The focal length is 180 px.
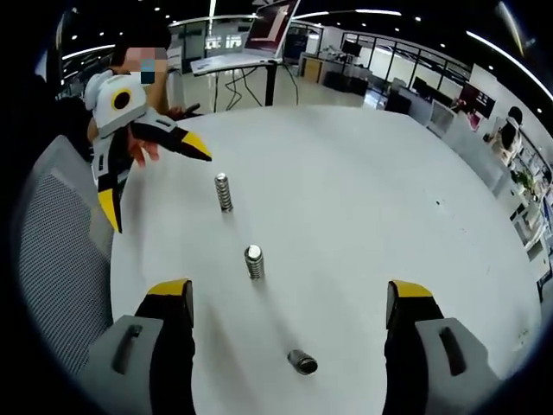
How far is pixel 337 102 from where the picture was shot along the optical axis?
2722 millimetres

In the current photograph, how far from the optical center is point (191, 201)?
243 mm

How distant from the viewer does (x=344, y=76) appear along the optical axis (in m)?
3.349

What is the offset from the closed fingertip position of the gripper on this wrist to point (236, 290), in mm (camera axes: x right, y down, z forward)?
(-52, 26, 44)

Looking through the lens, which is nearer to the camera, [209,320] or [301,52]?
[209,320]

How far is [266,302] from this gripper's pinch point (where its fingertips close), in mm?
57

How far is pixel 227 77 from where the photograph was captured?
8.062 feet

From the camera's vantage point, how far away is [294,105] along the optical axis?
1.806ft

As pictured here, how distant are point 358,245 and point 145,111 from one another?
0.349 meters

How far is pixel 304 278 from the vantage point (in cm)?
18.5

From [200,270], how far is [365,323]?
0.622 ft

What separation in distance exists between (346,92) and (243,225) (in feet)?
14.655

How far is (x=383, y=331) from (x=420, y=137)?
76.7 centimetres

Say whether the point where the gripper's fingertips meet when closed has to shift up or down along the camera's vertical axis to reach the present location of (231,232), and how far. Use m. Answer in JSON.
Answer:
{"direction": "up", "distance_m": 0.029}

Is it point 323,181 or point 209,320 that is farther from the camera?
point 323,181

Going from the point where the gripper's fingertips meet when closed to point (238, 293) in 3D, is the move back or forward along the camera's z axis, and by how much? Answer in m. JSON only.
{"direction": "forward", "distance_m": 0.042}

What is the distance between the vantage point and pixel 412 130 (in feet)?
2.013

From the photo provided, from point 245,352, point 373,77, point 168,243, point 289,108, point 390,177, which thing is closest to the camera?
point 245,352

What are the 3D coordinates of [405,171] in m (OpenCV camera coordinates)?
(0.290, -0.079, 0.359)

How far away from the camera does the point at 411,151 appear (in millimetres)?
446

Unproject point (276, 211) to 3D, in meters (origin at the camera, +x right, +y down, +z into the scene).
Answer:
(-0.008, 0.008, 0.244)

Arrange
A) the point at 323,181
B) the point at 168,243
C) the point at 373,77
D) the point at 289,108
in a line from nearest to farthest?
the point at 168,243
the point at 323,181
the point at 289,108
the point at 373,77

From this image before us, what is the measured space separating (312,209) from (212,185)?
155 millimetres

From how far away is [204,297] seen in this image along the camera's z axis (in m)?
0.159

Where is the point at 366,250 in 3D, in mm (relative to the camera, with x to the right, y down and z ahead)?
(108, 58, 214)

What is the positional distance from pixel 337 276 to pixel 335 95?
3.843 metres

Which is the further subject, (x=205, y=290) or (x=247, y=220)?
(x=247, y=220)
